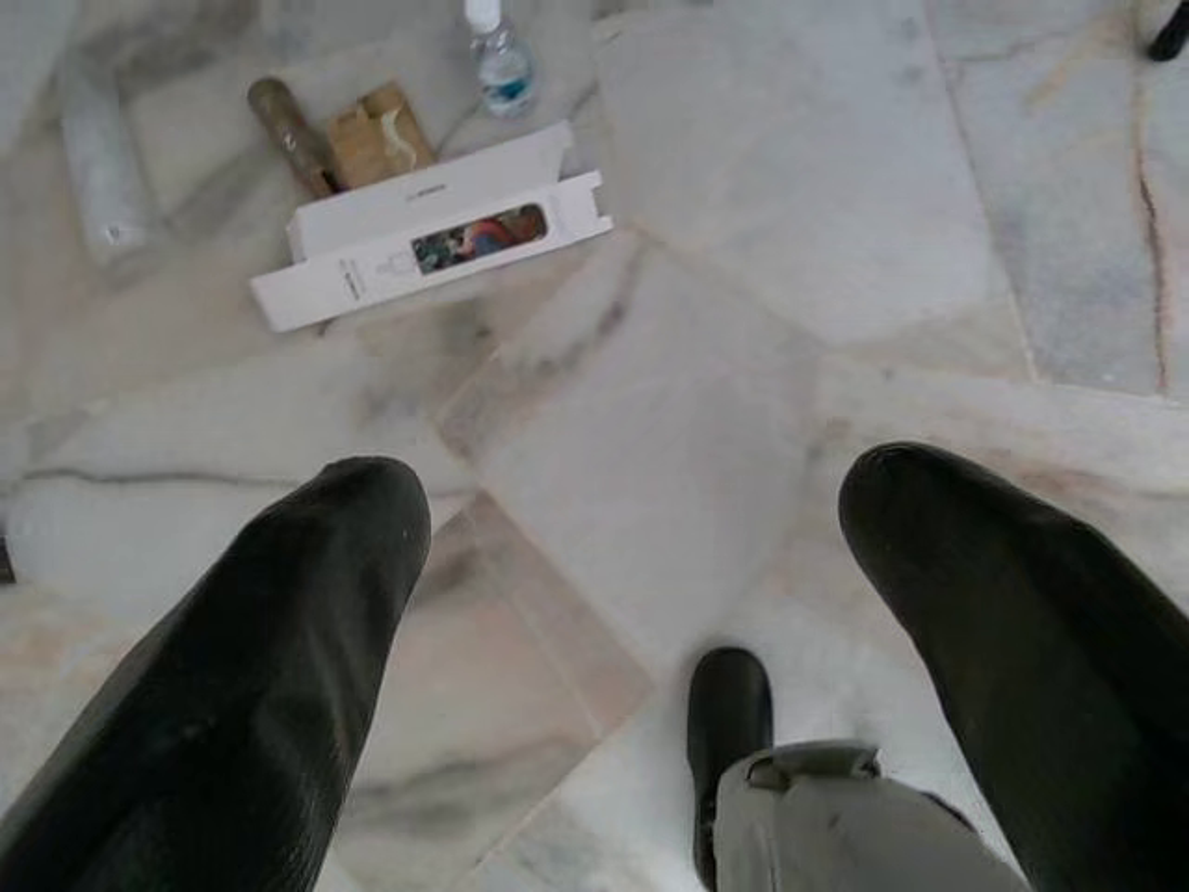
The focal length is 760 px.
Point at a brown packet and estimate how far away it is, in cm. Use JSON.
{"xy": [379, 134], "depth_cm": 74.6}
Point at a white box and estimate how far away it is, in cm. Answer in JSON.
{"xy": [430, 248], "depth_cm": 70.9}
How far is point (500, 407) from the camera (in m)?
0.704
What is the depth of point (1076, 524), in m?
0.073
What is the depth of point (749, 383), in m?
0.680
